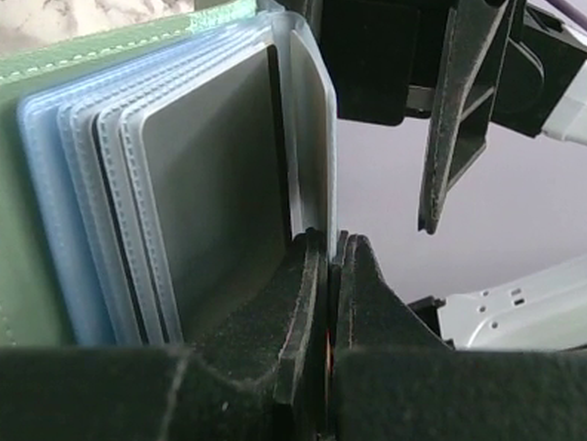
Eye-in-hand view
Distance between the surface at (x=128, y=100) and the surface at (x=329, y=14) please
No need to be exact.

~0.12 m.

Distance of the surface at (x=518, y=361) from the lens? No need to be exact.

~0.03 m.

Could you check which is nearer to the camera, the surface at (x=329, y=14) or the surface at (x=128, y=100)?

The surface at (x=128, y=100).

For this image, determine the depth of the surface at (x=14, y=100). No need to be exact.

~0.10 m.

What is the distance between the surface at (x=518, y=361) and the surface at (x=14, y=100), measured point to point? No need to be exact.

~0.10 m.

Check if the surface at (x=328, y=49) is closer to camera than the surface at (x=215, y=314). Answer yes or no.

No.

